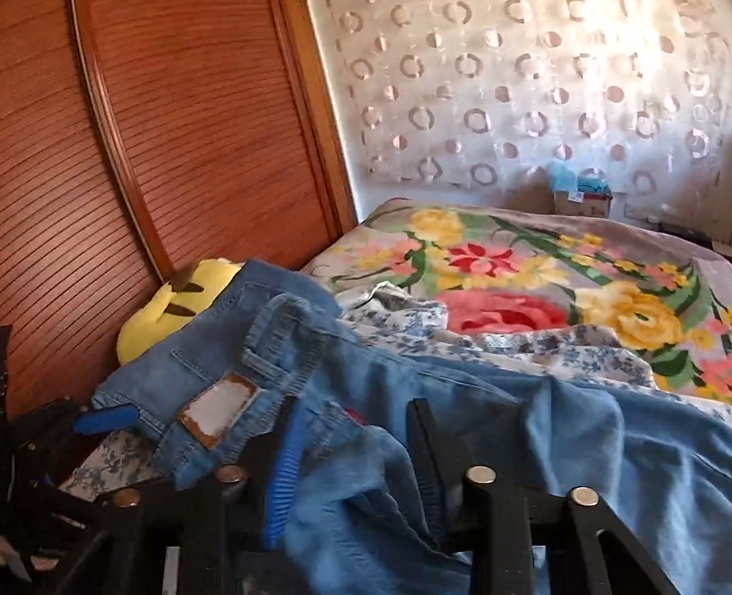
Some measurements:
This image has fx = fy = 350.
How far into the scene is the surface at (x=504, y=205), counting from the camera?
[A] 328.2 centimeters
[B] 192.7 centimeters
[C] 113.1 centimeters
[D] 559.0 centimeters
B

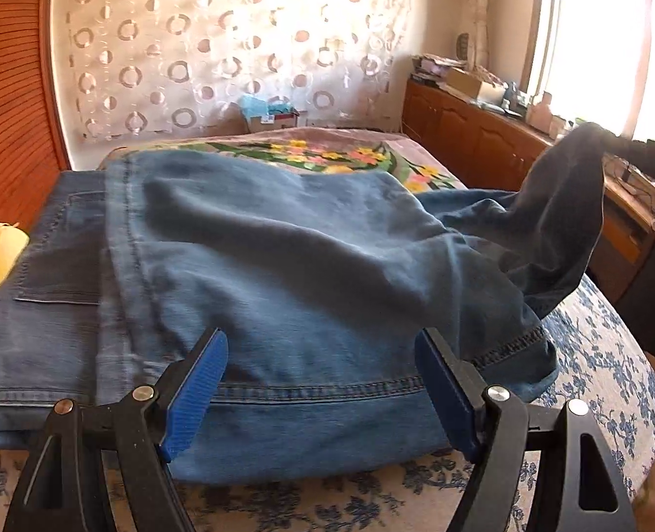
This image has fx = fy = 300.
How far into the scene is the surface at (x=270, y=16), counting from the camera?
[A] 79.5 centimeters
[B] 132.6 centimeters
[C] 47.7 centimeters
B

